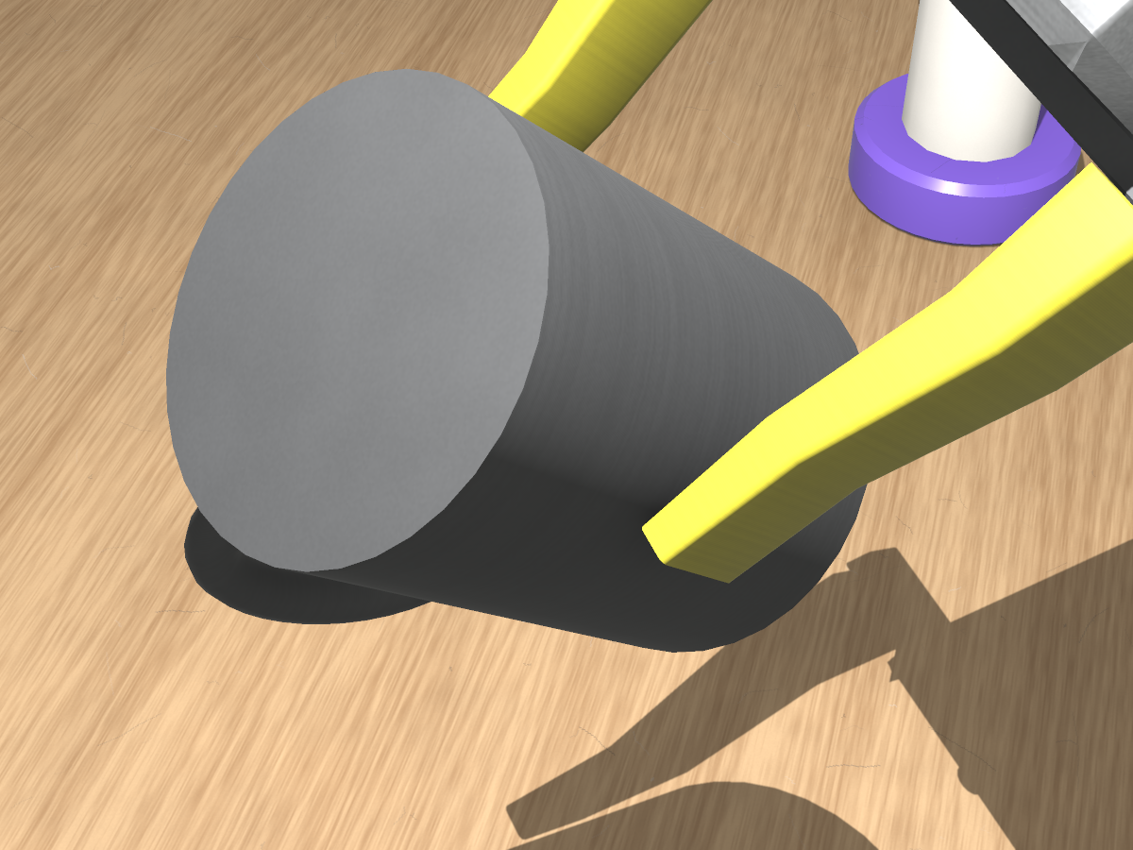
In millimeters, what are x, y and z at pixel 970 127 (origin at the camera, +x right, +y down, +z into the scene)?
(185, -136, 793)

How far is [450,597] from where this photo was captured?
0.263m

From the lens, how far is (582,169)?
0.252 m

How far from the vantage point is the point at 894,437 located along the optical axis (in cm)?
24.6

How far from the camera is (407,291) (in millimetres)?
246

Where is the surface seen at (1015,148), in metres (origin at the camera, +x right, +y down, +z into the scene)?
(0.209, -0.129, 0.805)

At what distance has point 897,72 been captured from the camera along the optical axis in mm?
925

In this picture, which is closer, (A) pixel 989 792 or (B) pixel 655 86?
(A) pixel 989 792

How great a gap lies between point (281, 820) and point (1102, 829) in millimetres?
278

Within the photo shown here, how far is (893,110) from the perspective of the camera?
83.6cm

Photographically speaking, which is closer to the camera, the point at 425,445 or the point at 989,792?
the point at 425,445

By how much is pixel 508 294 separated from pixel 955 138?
0.606 m

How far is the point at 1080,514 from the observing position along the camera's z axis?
69.0 cm

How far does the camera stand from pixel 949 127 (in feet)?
2.615

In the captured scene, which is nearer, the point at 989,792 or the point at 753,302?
the point at 753,302

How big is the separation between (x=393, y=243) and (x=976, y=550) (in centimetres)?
47.1

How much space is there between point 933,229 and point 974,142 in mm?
44
